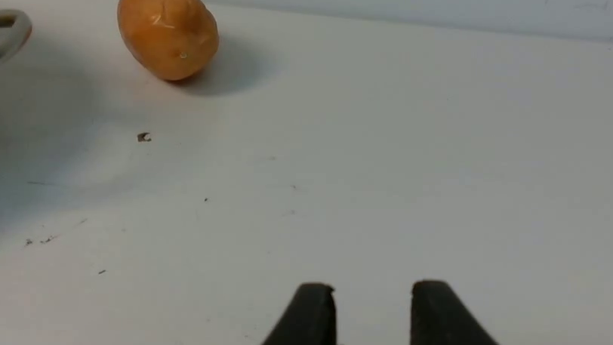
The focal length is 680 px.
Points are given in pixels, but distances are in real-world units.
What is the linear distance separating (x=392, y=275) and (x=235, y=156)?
129mm

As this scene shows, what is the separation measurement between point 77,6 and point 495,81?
1.123 ft

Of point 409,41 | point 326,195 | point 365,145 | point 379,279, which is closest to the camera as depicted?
point 379,279

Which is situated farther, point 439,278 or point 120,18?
point 120,18

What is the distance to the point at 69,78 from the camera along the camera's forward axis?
0.48 m

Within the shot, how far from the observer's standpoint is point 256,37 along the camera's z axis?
0.54 meters

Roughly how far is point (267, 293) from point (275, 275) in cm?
1.1

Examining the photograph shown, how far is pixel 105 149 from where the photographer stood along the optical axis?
0.42m

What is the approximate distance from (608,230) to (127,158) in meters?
0.28

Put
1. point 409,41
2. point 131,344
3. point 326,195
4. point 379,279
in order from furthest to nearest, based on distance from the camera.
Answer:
point 409,41, point 326,195, point 379,279, point 131,344

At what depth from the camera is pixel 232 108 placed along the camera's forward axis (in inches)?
17.93

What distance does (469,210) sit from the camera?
1.232 ft

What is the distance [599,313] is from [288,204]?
16.7 centimetres

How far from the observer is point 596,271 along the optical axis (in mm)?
340

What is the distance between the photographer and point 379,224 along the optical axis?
1.198ft

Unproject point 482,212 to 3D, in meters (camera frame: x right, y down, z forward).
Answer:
(0.098, 0.022, 0.375)

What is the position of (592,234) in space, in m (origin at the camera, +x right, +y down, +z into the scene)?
(0.154, 0.034, 0.362)

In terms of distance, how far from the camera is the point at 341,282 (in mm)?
331

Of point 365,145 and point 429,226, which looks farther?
point 365,145

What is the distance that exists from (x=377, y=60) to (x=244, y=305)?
0.845 ft

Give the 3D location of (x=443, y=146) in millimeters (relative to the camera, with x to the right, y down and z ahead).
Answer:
(86, -16, 425)

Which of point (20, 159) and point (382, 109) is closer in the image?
point (20, 159)

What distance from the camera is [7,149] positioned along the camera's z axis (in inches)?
16.28
